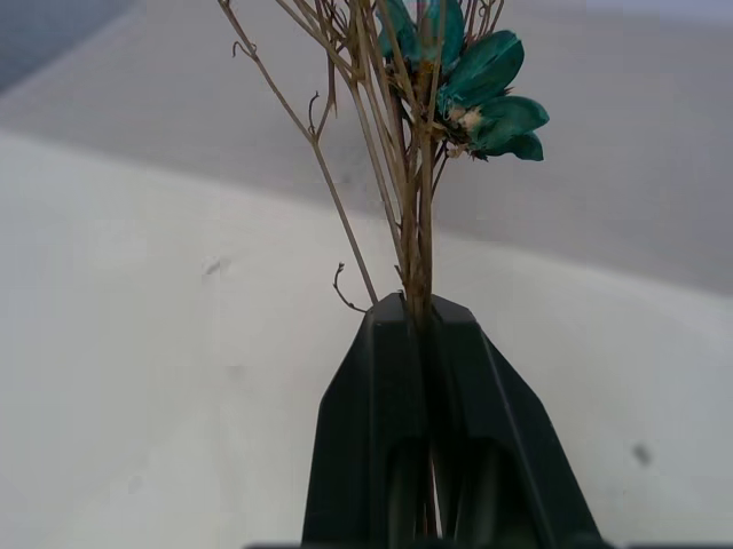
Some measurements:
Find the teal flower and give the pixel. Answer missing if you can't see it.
(477, 85)
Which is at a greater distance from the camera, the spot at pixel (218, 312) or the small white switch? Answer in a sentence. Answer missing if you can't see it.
missing
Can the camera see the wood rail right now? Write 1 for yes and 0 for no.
0
